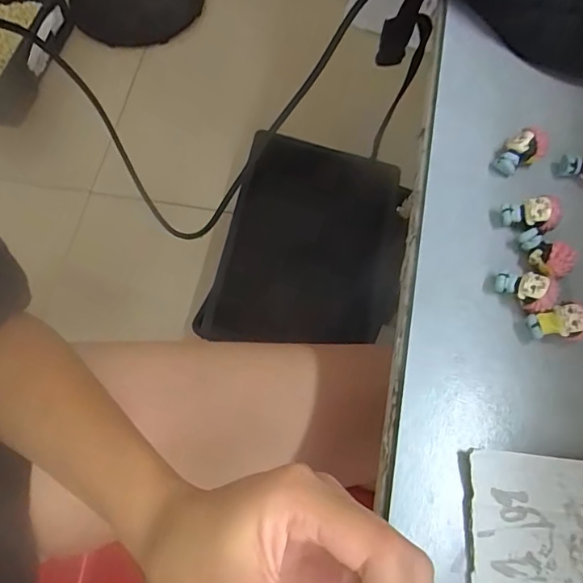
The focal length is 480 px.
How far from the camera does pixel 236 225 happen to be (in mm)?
1030

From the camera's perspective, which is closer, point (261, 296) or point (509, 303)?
point (509, 303)

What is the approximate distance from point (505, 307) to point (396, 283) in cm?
76.8

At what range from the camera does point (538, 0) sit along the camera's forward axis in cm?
30.4

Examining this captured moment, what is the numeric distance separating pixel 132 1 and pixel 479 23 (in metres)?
1.42

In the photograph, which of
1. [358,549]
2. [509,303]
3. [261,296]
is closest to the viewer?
[358,549]

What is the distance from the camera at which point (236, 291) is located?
109.0 cm

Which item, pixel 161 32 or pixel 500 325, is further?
pixel 161 32

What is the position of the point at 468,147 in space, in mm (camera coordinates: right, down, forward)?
(110, -89, 304)

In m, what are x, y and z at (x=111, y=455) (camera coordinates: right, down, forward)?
(-0.091, 0.083, 0.240)

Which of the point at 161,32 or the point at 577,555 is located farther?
the point at 161,32

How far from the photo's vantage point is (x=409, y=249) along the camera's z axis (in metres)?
0.28

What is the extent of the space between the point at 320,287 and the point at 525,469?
0.85m

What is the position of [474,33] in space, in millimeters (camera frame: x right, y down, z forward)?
(119, -169, 323)

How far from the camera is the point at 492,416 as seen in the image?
0.24 meters

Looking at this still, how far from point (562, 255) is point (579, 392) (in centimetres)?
6.9

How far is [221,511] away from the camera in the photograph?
185 millimetres

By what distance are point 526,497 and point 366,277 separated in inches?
32.74

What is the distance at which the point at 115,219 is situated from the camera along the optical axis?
3.854ft

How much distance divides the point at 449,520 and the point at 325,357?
157 mm

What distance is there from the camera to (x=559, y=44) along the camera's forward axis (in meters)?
0.32

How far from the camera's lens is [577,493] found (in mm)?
218

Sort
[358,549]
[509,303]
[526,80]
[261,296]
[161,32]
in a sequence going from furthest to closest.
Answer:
[161,32], [261,296], [526,80], [509,303], [358,549]
